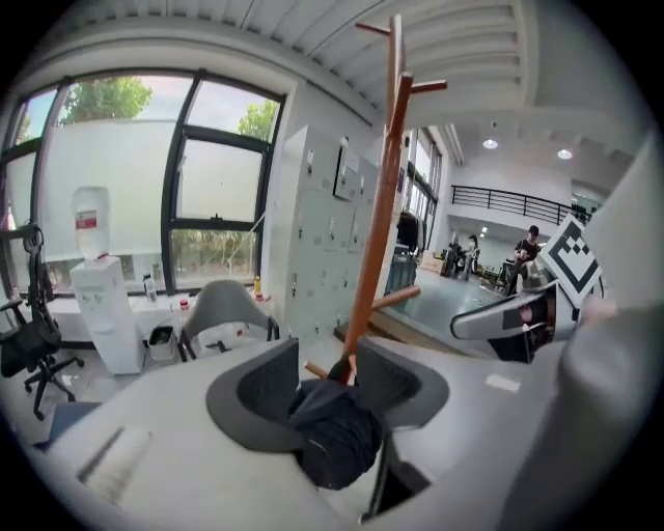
distance camera to the pole seen at <379, 229>	0.23 m
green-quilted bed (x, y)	green-quilted bed not found
closest to lens, the point at <423, 198> or the point at <254, 278>	the point at <254, 278>
